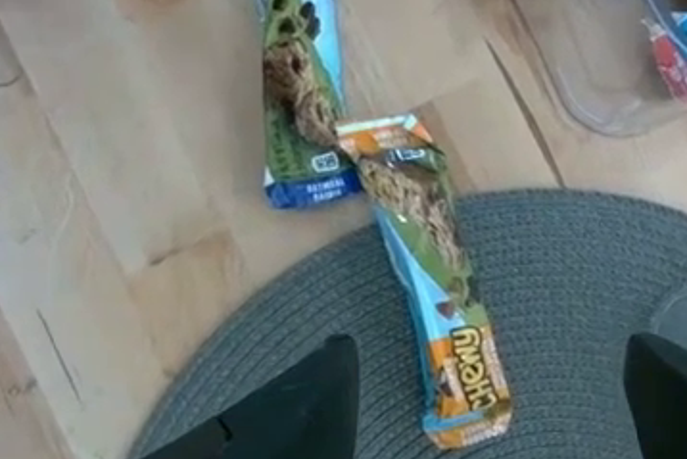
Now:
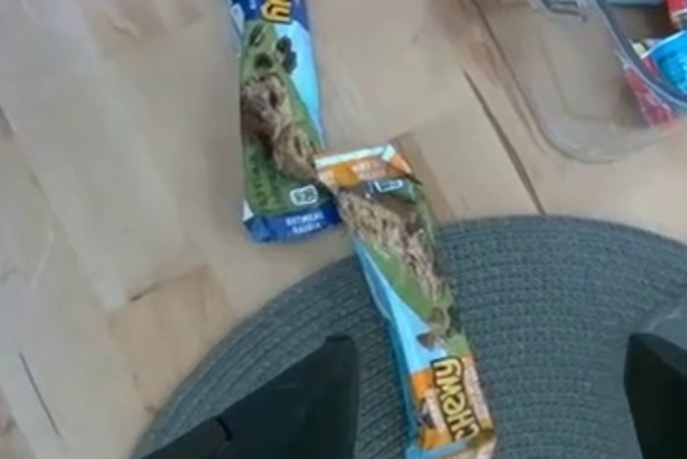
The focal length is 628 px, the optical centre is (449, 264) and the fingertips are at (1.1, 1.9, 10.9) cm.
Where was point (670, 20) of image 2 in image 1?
out of view
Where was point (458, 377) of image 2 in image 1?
[476, 346]
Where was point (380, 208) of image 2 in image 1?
[402, 176]
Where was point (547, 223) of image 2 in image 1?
[568, 197]
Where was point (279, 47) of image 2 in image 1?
[302, 12]
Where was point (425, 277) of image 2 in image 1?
[445, 246]
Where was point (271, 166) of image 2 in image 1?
[293, 131]
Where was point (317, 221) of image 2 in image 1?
[338, 189]
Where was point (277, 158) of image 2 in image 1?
[299, 124]
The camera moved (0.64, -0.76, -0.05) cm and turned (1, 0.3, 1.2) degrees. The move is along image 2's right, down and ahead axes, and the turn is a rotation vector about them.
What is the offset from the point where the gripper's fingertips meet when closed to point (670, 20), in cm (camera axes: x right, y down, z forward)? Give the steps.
Match in image 1: out of view, so can't triangulate
Estimated depth ≈ 27.9 cm
Right of the camera = (x − centre x) × depth ÷ focal length = (670 − 449) × 27.9 ÷ 628 = 9.8 cm
Down from the camera = (y − centre y) × depth ÷ focal length = (20 − 264) × 27.9 ÷ 628 = -10.8 cm
From the fingertips = (right, down, depth) − fingertips = (9.8, -10.8, 27.9) − (1.1, 1.9, 10.9) = (8.7, -12.7, 17.0) cm
Would closing now pinch that exact spot? no
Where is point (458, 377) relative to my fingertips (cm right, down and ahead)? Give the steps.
Match in image 1: (476, 346)
Lens distortion: small
With the camera's turn undone = (476, 346) rotated by (-1, -0.3, -1.2) degrees = (475, 357)
Parallax in y = 357 − 377 = -20 px
Pixels from centre = 357 − 264 = 93 px
Depth = (focal length × move down − pixels from centre × move ahead) ÷ parallax = (628 × (-0.76) − 93 × (-0.05)) ÷ (-20) = (-477.28 − (-4.65)) ÷ (-20) = -472.63 ÷ (-20) = 23.6 cm
Right of the camera = (x − centre x) × depth ÷ focal length = (458 − 449) × 23.6 ÷ 628 = 0.3 cm
Down from the camera = (y − centre y) × depth ÷ focal length = (377 − 264) × 23.6 ÷ 628 = 4.2 cm
From the fingertips = (right, down, depth) − fingertips = (0.3, 4.2, 23.6) − (1.1, 1.9, 10.9) = (-0.8, 2.3, 12.7) cm
Would closing now pinch that exact spot? no
